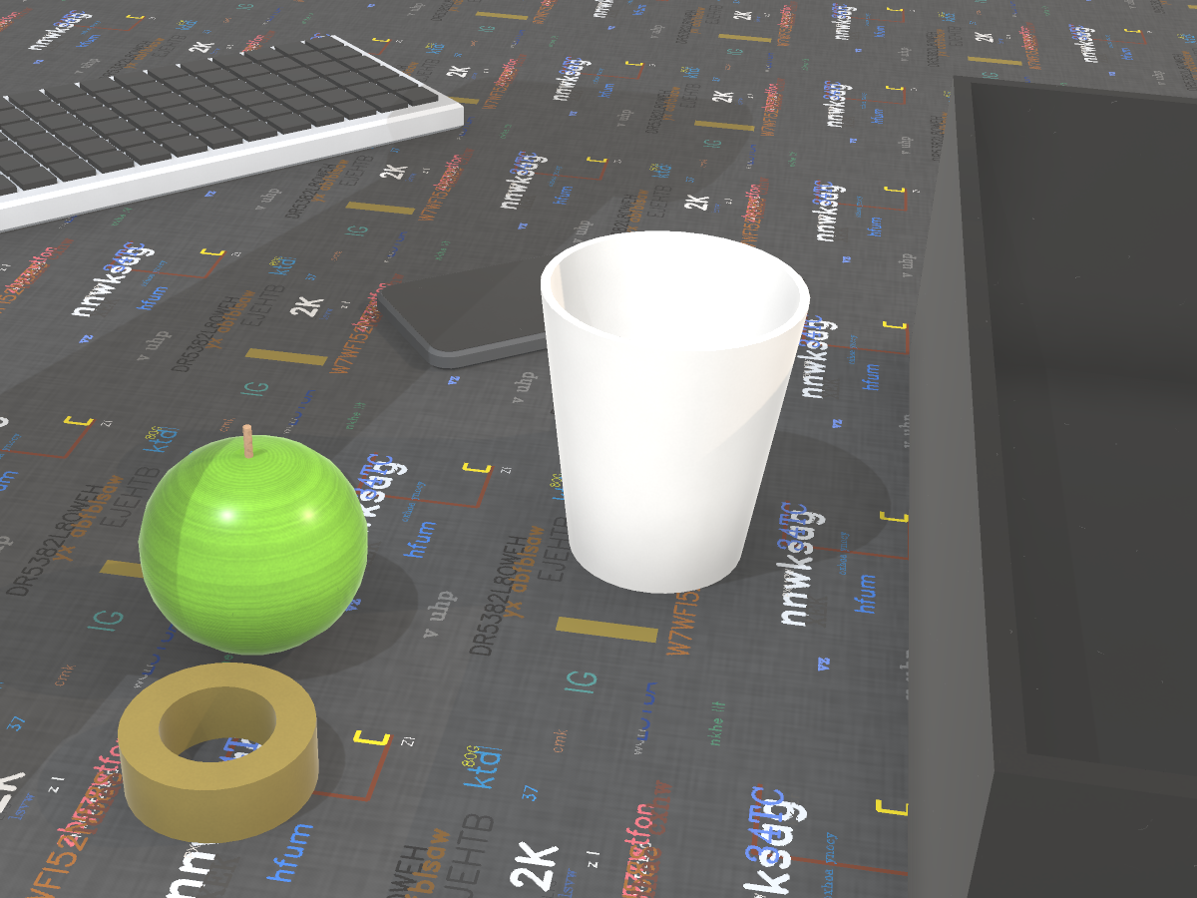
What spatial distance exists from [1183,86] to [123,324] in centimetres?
64.7

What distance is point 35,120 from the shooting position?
0.867 metres

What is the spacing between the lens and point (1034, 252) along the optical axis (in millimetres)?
695

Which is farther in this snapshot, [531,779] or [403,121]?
[403,121]

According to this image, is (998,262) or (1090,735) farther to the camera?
(998,262)

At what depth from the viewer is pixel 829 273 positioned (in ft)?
2.605

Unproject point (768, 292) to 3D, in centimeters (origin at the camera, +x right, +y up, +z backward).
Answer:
(5.6, 5.1, -57.7)

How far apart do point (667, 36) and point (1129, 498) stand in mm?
532

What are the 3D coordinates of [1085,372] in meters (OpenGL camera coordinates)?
(0.200, 0.031, -0.718)

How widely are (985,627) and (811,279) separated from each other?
431 mm

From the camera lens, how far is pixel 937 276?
62.8 cm

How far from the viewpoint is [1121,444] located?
0.670 metres

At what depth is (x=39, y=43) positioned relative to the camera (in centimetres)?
100.7

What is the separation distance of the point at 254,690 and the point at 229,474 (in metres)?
0.064

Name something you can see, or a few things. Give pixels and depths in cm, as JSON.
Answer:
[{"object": "cup", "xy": [665, 408], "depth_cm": 53.1}]

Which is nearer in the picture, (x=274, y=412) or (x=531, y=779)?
(x=531, y=779)

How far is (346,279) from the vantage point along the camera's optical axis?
76.6cm

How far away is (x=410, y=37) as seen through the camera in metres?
1.046
